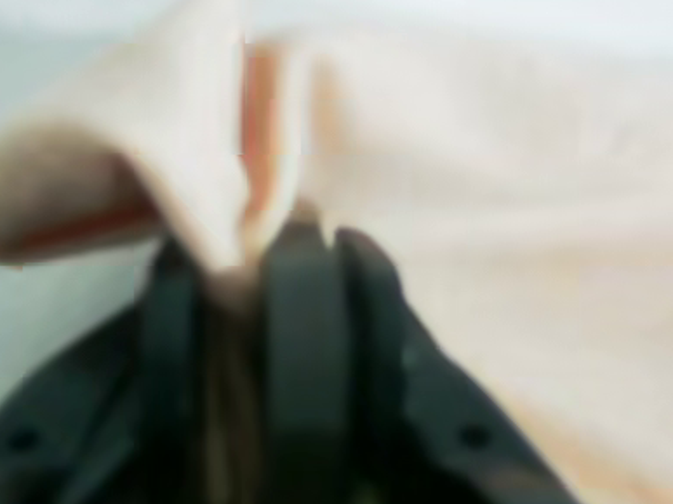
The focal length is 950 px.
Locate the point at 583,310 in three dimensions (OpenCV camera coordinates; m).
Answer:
(0.036, 0.009, 0.141)

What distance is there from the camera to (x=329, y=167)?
5.45 inches

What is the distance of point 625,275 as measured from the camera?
142 millimetres

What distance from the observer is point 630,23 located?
15.7cm

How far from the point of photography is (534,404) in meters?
0.14

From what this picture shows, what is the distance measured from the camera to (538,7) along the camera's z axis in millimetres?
156

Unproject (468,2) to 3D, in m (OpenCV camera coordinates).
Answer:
(0.020, -0.039, 0.156)

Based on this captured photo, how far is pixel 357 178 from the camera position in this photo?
13.9 cm

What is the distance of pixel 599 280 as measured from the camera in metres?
0.14

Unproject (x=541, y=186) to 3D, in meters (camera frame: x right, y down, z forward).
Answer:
(0.029, -0.009, 0.142)

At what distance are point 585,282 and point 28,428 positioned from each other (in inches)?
3.40

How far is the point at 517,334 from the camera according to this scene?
0.14m

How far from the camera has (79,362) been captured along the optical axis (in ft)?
0.32

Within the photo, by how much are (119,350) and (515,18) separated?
0.294 ft
